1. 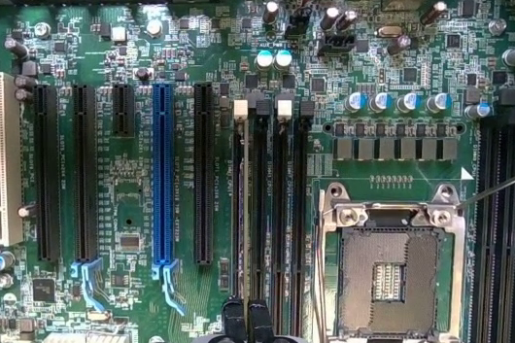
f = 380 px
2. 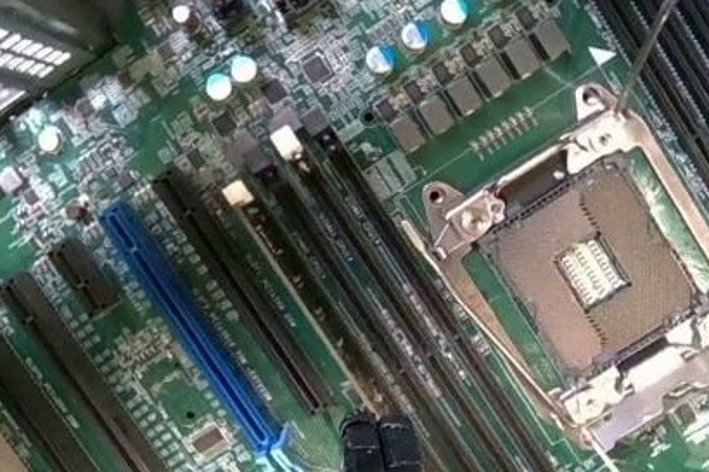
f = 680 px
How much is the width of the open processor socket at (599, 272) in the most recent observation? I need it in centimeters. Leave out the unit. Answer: 8
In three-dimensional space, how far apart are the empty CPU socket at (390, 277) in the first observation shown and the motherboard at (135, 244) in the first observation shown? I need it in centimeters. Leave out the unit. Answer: 13
